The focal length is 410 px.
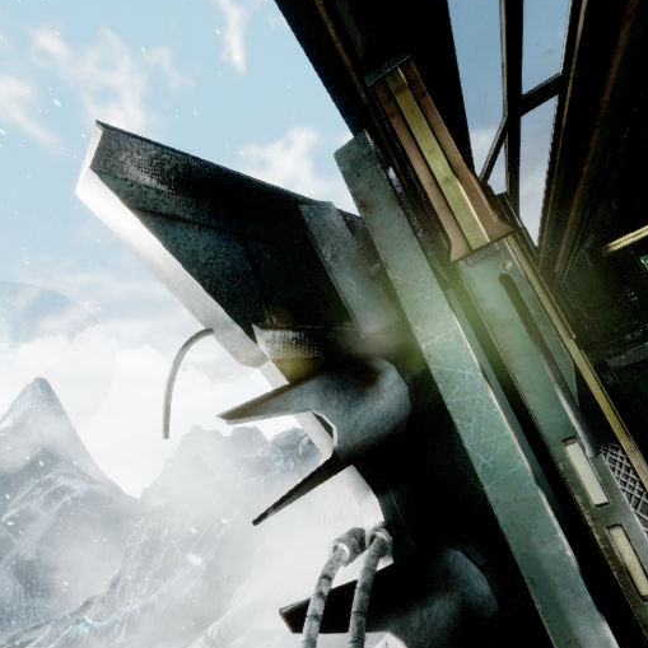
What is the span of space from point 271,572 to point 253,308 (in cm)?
1247

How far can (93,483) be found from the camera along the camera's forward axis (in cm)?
4860

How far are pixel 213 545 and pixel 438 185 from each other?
15.5 m

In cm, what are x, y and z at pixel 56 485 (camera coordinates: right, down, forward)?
(-3102, 1885, 4618)

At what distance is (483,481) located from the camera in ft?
3.81

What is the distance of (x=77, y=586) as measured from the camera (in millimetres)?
33680

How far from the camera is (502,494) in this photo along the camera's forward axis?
1.13 m

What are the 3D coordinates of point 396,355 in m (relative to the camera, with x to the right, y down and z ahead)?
(0.31, 0.14, 1.72)

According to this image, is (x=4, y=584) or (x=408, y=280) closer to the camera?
(x=408, y=280)

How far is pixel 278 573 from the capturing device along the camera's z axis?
10950 mm

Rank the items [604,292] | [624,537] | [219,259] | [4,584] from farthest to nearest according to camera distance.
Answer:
[4,584] > [604,292] > [219,259] > [624,537]

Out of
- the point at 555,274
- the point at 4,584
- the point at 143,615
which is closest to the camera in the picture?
the point at 555,274

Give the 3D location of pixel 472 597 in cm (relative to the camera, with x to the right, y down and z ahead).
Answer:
(47, 87, 123)

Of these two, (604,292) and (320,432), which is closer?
(320,432)

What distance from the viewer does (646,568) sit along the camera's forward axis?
97cm

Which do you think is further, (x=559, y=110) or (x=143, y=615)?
(x=143, y=615)

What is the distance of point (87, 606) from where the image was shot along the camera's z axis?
19.0 metres

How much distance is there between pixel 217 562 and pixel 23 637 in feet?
77.5

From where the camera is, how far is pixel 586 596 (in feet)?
3.27

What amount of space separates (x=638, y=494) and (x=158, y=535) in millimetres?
24043

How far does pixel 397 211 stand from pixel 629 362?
926cm

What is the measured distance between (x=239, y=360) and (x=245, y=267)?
1.16 ft

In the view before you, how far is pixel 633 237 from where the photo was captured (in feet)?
27.5
